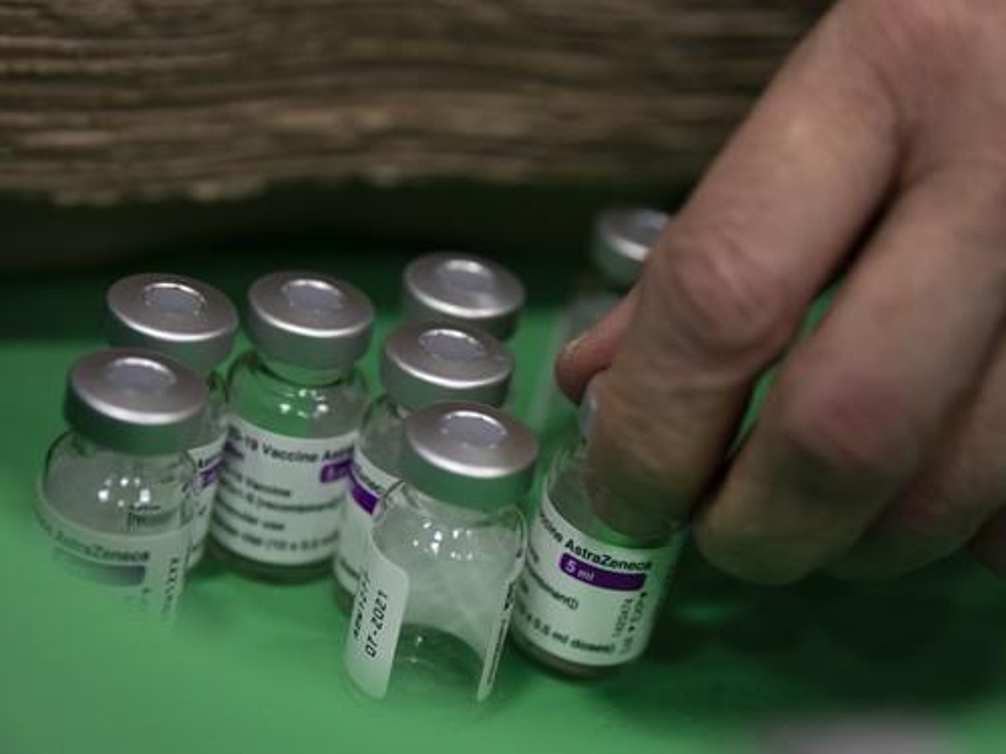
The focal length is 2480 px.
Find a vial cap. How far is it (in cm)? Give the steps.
Location: (135, 401)
Edge pixels: (67, 389), (202, 415)
Size in the image = sqrt((202 - 67)**2 + (415 - 389)**2) = 137 px
Actual size ~ 1.9 cm
Depth = focal length * actual size / size in the image = 2480 * 1.9 / 137 = 34.4 cm
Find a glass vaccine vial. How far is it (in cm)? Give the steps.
Location: (292, 425)
Edge pixels: (268, 578), (316, 276)
Size in the image = sqrt((316 - 268)**2 + (578 - 276)**2) = 306 px
Actual size ~ 4.8 cm
Depth = focal length * actual size / size in the image = 2480 * 4.8 / 306 = 38.9 cm
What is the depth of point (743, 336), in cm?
32.4
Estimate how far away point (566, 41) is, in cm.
44.0
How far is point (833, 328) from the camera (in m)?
0.32
